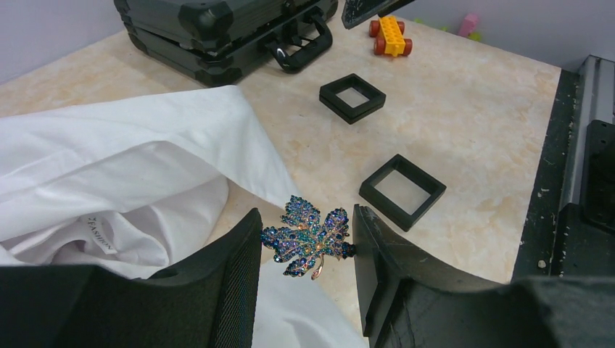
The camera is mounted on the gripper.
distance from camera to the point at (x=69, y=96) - 0.45 m
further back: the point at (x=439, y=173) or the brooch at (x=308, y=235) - The point at (x=439, y=173)
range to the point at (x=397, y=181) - 0.37 m
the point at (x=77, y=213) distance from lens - 0.21 m
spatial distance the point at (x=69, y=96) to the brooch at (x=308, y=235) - 0.49 m
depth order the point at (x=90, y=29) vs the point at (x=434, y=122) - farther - The point at (x=90, y=29)
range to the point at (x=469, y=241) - 0.33 m
